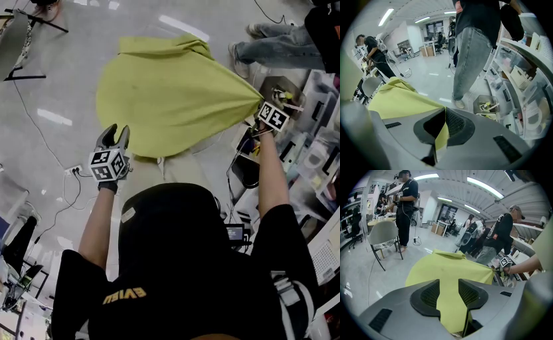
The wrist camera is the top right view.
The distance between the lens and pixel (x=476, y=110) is 24.1 in.
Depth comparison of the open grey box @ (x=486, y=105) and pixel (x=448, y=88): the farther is pixel (x=448, y=88).
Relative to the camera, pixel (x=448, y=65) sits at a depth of 66.0 in.
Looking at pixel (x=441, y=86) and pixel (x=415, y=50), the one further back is pixel (x=415, y=50).
